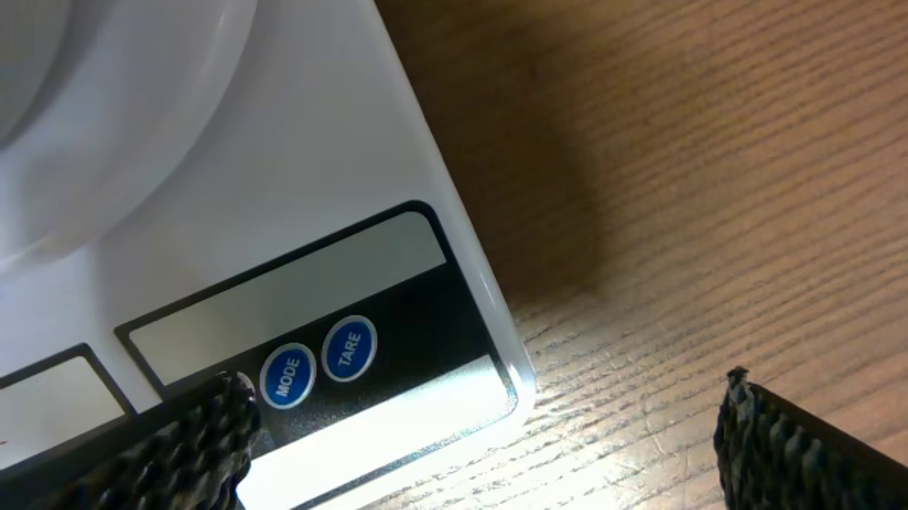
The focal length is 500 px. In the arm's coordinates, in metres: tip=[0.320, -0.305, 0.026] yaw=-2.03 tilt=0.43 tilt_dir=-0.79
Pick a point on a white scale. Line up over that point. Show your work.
White scale: at (238, 236)
Where the gripper would land: (475, 380)
Error right in the image ≈ -0.048 m
Error up in the image ≈ 0.033 m
Image right, in the arm's axes = (cos(yaw), sin(yaw)) = (cos(-2.03), sin(-2.03)) = (-0.443, -0.896)
Image up, in the arm's axes = (-sin(yaw), cos(yaw)) = (0.896, -0.443)
Move = error right × image right + error up × image up = -0.048 × (-0.443, -0.896) + 0.033 × (0.896, -0.443) = (0.051, 0.028) m
New position = tip + move = (0.320, -0.305) + (0.051, 0.028) = (0.371, -0.277) m
Distance to move = √(0.051² + 0.028²) = 0.058 m
Lined up already (within 0.02 m)? 0.058 ≥ 0.02, so no
